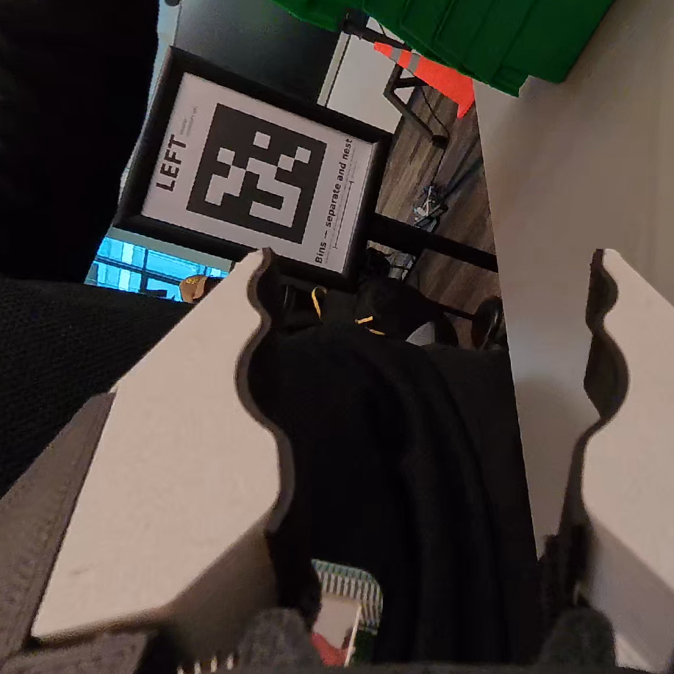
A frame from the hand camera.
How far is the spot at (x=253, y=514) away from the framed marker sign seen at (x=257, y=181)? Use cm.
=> 77.9 cm
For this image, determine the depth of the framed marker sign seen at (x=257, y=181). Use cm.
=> 81.4 cm
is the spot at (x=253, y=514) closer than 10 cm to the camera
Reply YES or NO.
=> YES
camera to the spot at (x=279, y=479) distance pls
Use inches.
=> 3.1 in
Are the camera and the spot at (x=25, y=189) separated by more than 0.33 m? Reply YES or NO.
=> YES
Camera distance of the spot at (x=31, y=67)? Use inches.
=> 15.9 in
